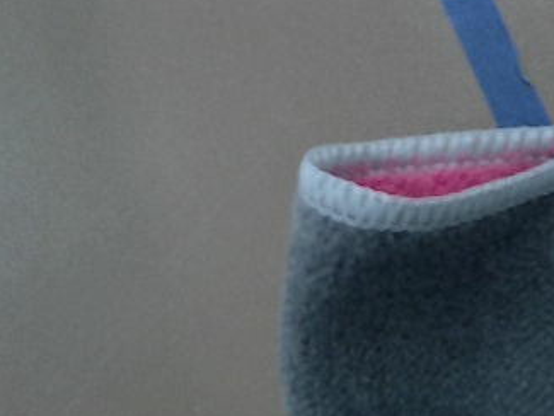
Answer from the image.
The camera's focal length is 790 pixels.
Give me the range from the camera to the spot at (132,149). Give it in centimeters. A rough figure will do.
20 centimetres, roughly.
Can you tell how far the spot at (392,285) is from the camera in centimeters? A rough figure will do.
About 16 centimetres.
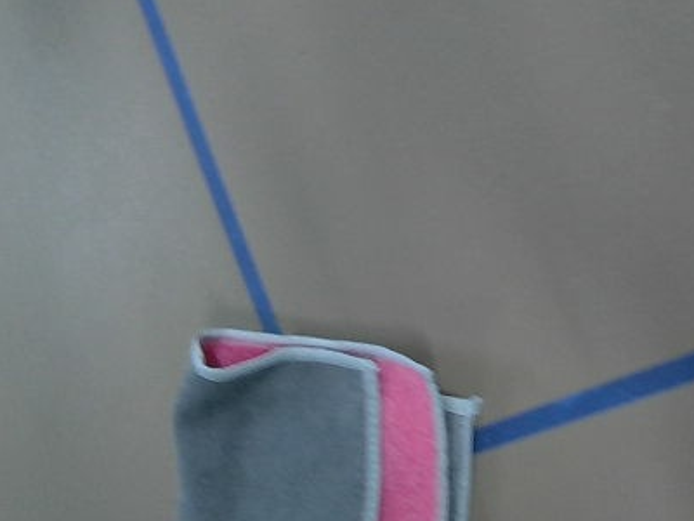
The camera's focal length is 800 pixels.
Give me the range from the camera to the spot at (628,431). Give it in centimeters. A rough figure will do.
29 centimetres, roughly.
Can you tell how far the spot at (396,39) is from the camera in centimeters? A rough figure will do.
About 36 centimetres.
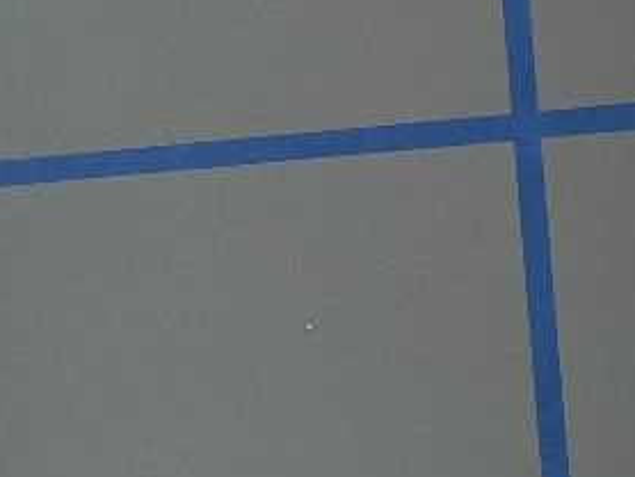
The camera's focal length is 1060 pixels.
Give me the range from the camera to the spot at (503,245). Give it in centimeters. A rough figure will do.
40 centimetres, roughly.
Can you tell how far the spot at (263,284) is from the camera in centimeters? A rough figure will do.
About 42 centimetres.
